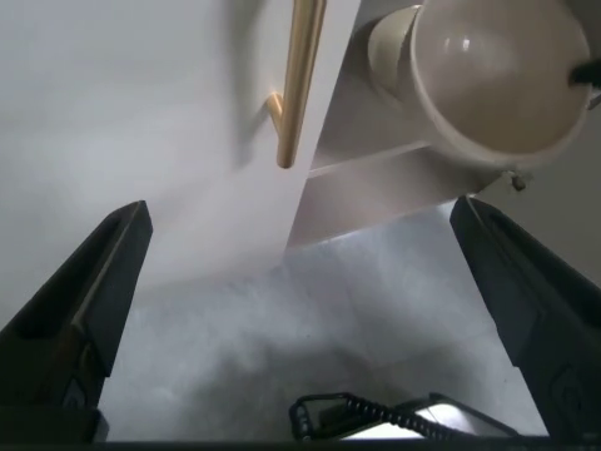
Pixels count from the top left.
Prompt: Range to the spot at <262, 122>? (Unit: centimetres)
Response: Somewhere near 25.6 centimetres.

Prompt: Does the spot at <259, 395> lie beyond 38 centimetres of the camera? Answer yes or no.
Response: yes

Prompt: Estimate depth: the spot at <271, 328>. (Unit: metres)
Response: The depth is 0.771 metres.

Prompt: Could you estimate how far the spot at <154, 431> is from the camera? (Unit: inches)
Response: 27.2 inches from the camera.

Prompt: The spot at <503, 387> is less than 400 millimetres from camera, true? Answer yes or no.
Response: no

